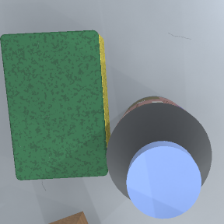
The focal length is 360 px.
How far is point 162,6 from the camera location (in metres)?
0.298

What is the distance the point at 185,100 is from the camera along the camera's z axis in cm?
30.2

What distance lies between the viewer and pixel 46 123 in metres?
0.274

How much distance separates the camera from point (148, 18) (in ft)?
0.985
